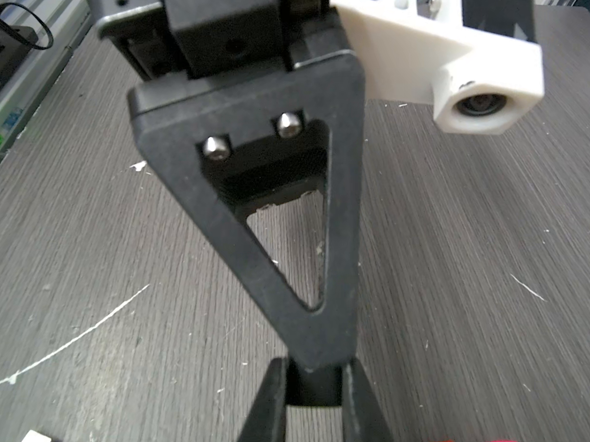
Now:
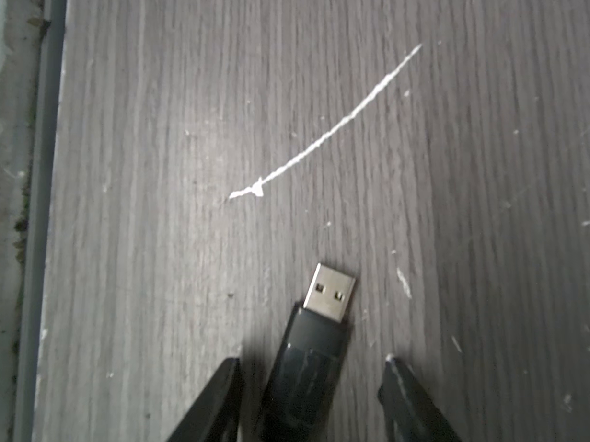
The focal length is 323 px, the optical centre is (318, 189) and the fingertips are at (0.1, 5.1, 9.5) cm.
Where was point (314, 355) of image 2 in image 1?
out of view
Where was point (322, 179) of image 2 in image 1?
[61, 369]
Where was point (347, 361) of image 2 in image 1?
out of view
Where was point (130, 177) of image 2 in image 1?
out of view
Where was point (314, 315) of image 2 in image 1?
out of view
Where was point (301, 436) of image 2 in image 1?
out of view
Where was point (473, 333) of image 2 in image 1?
out of view
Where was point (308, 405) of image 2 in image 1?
out of view
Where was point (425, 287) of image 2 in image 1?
out of view
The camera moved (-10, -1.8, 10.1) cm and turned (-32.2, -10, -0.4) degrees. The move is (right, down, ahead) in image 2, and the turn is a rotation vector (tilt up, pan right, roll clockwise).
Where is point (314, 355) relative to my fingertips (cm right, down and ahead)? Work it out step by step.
In image 1: out of view, so can't triangulate
Estimated depth: about 9.2 cm
Right of the camera: about -0.1 cm
Down from the camera: about 4.4 cm
Offset = (right, down, depth) - fingertips = (-0.1, 4.4, 9.2) - (0.1, 5.1, 9.5) = (-0.2, -0.7, -0.3) cm
Between the fingers? yes
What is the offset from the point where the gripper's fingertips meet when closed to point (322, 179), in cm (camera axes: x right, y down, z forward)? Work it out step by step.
In image 1: (61, 369)
Lens distortion: small
Corrected for the turn = (61, 369) rotated by (32.2, 10, 0.4) degrees = (165, 163)
Disparity in x = 165 - 322 = -157 px
Pixels from centre = 165 - 318 = -153 px
Depth = (focal length * move right - pixels from centre * move ahead) / disparity = (323 * (-10) - (-153) * 10.1) / (-157) = (-3230 - (-1545.3)) / (-157) = -1684.7 / (-157) = 10.7 cm
Right of the camera = (x - centre x) * depth / focal length = (322 - 318) * 10.7 / 323 = 0.1 cm
Down from the camera = (y - centre y) * depth / focal length = (179 - 189) * 10.7 / 323 = -0.3 cm
Offset = (right, down, depth) - fingertips = (0.1, -0.3, 10.7) - (0.1, 5.1, 9.5) = (0.0, -5.4, 1.2) cm
Between the fingers? no
